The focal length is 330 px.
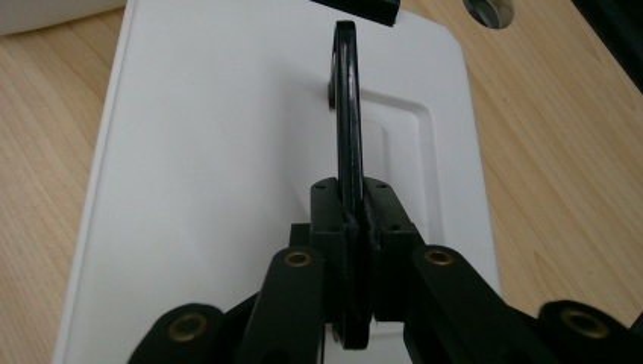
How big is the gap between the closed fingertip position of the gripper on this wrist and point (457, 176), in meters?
0.128

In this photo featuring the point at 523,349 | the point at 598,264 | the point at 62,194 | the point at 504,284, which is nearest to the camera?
the point at 523,349

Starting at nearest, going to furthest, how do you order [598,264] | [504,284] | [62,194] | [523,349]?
[523,349], [62,194], [504,284], [598,264]

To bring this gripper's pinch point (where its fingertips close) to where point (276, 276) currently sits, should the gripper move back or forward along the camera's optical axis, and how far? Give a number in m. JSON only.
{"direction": "back", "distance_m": 0.046}

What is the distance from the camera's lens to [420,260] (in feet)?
0.236

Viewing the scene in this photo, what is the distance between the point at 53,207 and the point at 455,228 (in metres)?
0.219

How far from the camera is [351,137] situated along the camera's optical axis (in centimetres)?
10.5

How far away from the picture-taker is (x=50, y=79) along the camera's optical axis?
17.6 cm

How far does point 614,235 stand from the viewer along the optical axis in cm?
24.1

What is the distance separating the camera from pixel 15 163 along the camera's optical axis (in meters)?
0.163

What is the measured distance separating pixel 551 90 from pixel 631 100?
0.276ft

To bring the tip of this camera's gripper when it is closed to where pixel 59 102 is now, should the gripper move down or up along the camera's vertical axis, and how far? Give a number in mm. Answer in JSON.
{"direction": "up", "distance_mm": 49}

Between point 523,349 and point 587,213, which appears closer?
point 523,349

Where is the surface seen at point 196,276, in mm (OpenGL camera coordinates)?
(-51, -39, -136)

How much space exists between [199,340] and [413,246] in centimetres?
5.0

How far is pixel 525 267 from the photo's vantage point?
0.217 meters

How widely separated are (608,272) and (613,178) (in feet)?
0.242

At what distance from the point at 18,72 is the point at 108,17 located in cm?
5.5

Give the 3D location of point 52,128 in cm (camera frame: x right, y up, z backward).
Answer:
(-14.0, 2.8, -17.1)

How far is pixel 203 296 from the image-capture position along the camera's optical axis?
0.134 m

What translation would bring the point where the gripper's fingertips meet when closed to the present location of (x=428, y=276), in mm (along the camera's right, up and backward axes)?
(13, -13, 46)

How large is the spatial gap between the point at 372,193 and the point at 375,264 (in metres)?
0.026

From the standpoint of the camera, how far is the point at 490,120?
0.779ft

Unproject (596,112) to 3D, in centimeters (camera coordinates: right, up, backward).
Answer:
(22.4, 5.6, -26.5)

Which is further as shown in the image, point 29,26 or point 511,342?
point 29,26

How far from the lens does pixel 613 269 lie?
0.768ft

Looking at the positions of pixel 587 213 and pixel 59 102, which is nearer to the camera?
pixel 59 102
